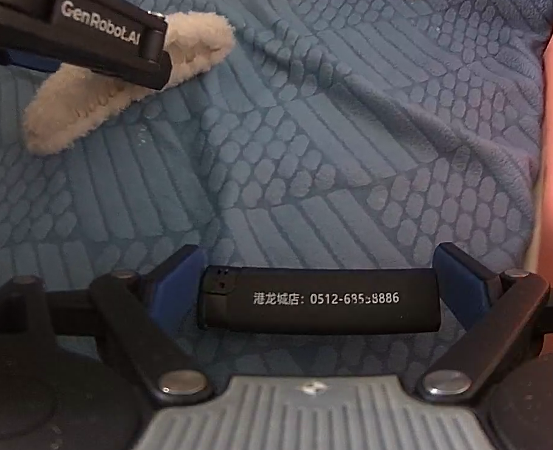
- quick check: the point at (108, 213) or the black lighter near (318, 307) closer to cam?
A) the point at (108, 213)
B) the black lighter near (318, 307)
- B)
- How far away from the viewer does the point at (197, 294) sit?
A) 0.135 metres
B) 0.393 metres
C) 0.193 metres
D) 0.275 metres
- A)
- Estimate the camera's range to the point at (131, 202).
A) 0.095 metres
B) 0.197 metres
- B)
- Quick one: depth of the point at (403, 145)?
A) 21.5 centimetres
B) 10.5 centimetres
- A)
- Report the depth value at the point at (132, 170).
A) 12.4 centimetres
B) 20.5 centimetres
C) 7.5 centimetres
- B)
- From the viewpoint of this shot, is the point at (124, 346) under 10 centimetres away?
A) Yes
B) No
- A)
